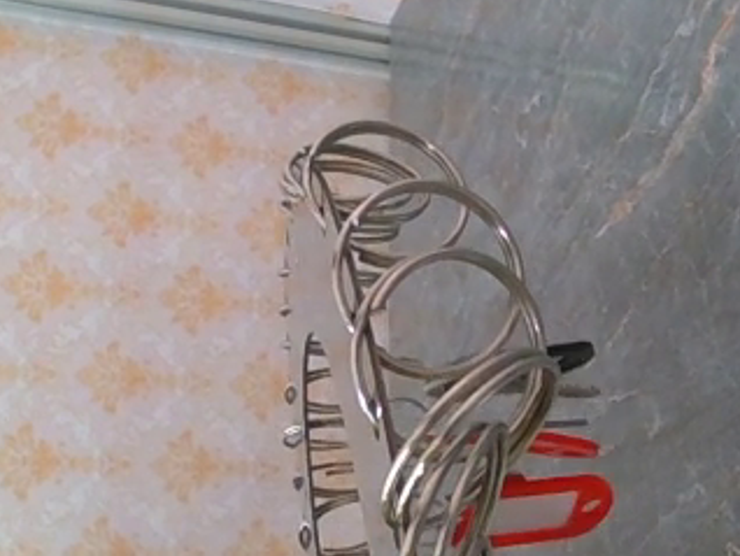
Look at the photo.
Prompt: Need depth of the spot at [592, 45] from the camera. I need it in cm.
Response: 44.9 centimeters

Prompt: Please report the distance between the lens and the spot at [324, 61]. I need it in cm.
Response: 88.4 centimeters

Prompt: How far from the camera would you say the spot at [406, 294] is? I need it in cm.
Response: 72.5 centimeters

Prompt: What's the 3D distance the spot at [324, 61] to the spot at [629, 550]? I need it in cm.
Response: 62.3 centimeters

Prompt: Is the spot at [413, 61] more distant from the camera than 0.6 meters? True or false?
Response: True

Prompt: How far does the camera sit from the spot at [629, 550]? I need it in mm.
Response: 370 millimeters

